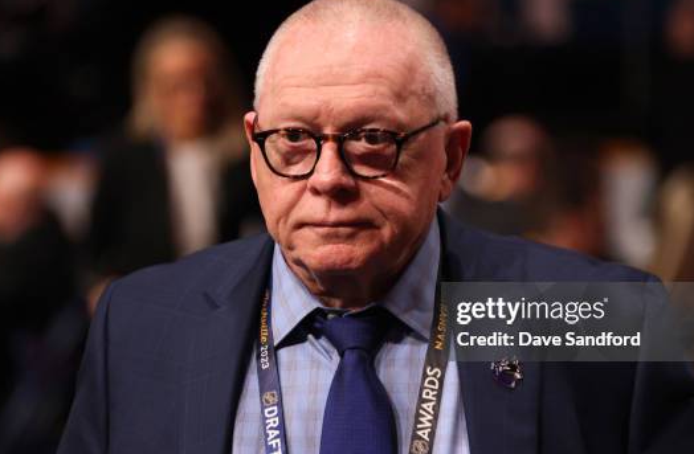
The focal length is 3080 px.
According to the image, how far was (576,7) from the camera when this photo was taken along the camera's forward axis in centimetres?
1618

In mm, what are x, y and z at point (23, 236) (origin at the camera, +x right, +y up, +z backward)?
(-1175, -34, -11188)

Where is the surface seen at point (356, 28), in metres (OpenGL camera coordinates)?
(0.02, 0.32, -4.94)

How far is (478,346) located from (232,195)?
5310mm

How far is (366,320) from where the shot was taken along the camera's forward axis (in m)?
5.13

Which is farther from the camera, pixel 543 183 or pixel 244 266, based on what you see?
pixel 543 183

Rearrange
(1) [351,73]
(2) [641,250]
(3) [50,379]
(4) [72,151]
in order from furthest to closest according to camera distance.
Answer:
(4) [72,151], (2) [641,250], (3) [50,379], (1) [351,73]

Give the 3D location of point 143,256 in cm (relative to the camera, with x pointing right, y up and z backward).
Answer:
(-70, -10, -1066)

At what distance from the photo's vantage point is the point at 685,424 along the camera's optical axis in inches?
200

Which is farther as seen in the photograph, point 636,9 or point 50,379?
point 636,9

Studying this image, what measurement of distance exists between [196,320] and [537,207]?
478cm

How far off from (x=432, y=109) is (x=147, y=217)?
5.80m

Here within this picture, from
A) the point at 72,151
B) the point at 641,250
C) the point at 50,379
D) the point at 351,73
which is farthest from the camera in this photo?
the point at 72,151

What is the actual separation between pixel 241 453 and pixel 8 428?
445 cm

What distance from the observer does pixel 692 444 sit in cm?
504

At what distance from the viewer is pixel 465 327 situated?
5.17 m

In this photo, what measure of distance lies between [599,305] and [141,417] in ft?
2.67

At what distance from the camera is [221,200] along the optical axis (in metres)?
10.4

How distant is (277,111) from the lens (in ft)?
16.3

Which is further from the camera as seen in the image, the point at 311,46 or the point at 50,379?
the point at 50,379

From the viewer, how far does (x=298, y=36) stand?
4.99m

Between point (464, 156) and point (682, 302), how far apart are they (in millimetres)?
758

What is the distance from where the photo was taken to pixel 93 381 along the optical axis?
539cm
